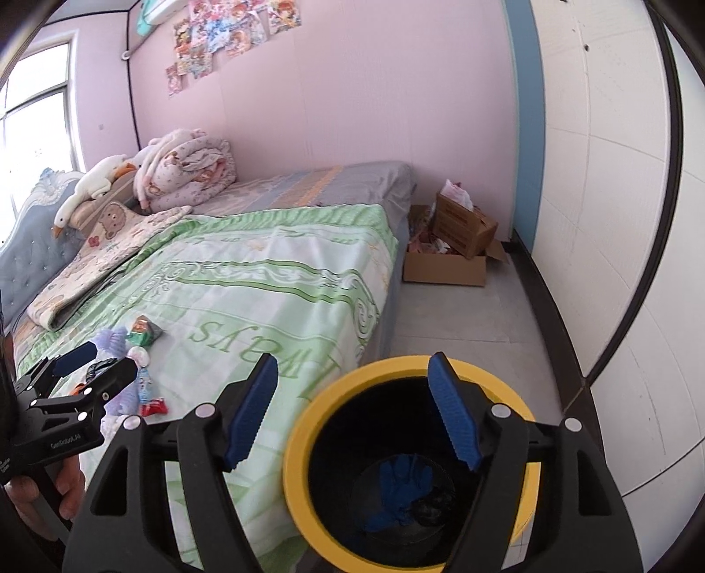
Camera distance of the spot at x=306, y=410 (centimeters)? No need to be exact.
Around 28 centimeters.
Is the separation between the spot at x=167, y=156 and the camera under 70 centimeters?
no
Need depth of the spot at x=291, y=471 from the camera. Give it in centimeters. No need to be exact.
22 centimeters from the camera.
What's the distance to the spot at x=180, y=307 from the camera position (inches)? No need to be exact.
The depth is 19 inches.
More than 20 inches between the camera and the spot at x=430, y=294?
yes
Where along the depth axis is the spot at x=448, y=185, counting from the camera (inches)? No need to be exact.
I'd say 46 inches.
